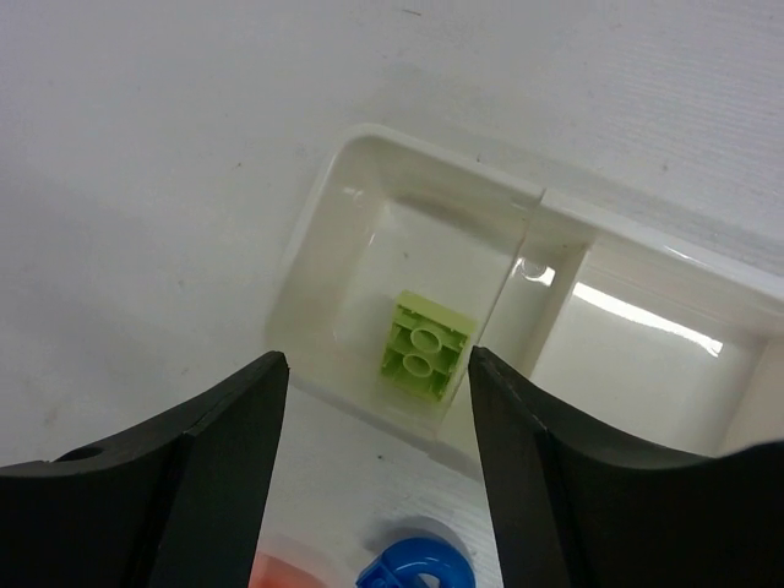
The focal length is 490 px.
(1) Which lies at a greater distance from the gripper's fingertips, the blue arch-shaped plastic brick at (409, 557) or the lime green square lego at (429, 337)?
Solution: The blue arch-shaped plastic brick
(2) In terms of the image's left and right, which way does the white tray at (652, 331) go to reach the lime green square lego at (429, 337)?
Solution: Left
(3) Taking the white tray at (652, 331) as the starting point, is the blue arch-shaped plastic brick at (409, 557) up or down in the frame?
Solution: Down
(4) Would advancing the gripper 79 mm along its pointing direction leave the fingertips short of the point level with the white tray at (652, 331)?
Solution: No
